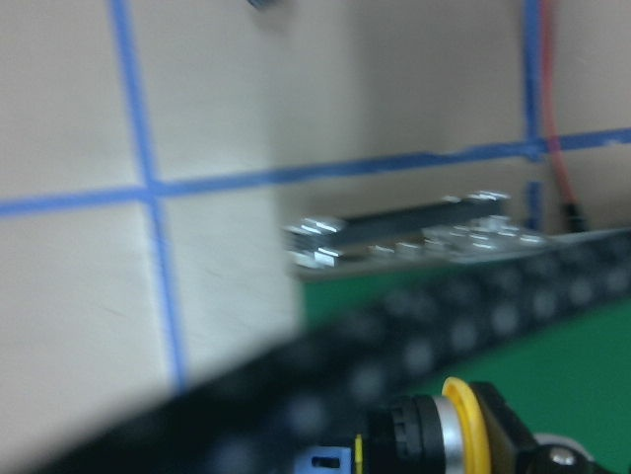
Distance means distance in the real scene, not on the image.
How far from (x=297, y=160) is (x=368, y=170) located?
45 mm

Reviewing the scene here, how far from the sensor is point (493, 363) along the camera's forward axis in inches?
9.46

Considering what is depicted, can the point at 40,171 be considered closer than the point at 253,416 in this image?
No

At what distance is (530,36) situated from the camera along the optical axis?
0.275 metres

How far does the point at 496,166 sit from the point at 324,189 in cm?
11.0

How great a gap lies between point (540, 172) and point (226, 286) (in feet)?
0.709

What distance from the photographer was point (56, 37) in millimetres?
265

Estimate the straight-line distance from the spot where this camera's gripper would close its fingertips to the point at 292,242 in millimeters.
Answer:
91

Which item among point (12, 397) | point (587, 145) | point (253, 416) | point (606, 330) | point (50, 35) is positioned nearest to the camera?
point (253, 416)

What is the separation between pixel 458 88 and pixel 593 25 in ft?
0.291

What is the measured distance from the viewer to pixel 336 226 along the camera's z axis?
8.95 inches

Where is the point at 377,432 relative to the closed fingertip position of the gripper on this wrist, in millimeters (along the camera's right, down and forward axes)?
(3, -7, -39)

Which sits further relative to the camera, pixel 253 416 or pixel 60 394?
pixel 60 394

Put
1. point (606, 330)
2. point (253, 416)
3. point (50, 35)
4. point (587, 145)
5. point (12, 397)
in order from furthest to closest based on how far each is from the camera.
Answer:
point (12, 397), point (587, 145), point (50, 35), point (606, 330), point (253, 416)

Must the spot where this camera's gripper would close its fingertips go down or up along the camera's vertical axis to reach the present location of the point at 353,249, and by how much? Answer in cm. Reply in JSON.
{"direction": "up", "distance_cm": 5.2}

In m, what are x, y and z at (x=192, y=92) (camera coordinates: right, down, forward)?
(-0.075, -0.088, 0.274)

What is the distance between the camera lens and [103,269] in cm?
29.6

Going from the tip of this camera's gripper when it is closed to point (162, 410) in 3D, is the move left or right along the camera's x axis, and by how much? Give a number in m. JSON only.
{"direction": "left", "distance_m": 0.054}

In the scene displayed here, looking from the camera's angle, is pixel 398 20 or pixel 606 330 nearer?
pixel 606 330

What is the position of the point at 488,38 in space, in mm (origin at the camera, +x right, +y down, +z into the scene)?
(102, -121, 274)

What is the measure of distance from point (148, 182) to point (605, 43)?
0.294 metres

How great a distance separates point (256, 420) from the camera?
0.116 m

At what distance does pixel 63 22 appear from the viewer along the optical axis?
26.3 cm

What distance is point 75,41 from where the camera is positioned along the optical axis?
0.873 ft

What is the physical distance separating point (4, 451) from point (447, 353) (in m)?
0.332

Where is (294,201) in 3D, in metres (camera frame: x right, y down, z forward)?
(-0.015, -0.023, 0.290)

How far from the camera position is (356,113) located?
0.920 feet
